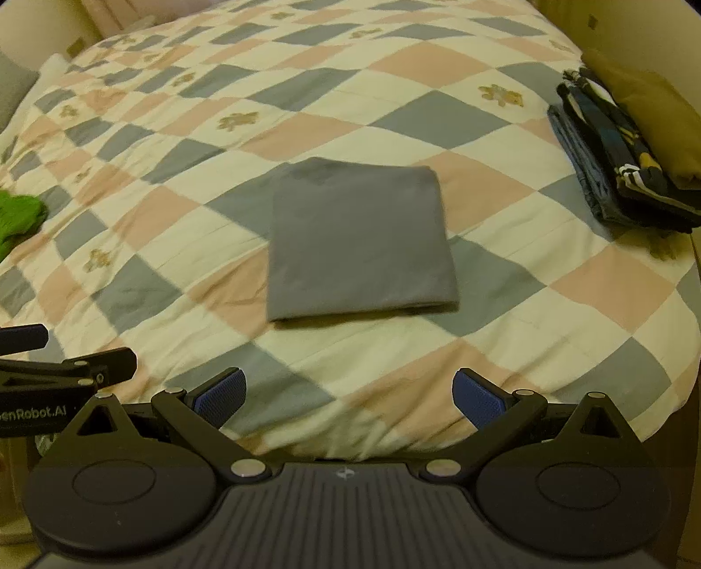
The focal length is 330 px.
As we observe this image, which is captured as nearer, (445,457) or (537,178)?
(445,457)

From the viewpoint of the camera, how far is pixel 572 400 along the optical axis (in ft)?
0.971

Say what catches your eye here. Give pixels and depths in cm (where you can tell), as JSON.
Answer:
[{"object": "grey garment", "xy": [359, 243], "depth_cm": 37.6}, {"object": "bright green garment", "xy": [16, 219]}, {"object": "bed", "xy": [504, 342], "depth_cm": 33.3}]

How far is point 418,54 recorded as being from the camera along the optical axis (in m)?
0.491

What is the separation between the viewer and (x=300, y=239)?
15.59 inches

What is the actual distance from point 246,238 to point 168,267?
13.0cm

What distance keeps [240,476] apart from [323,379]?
29.7cm

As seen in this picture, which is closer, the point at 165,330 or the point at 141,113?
the point at 165,330

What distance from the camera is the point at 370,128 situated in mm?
477

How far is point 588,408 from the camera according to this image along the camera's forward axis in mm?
70

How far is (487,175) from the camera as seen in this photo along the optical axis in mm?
414

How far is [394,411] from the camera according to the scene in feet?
1.081

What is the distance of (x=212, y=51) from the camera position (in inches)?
27.61

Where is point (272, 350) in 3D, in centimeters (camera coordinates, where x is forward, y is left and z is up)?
(36.7, 8.9, -7.6)

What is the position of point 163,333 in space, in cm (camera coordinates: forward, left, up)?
(39.8, 25.6, -6.4)

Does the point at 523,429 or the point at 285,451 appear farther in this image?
the point at 285,451

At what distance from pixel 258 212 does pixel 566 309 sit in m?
0.423

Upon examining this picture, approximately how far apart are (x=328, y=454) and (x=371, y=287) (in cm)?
20.8
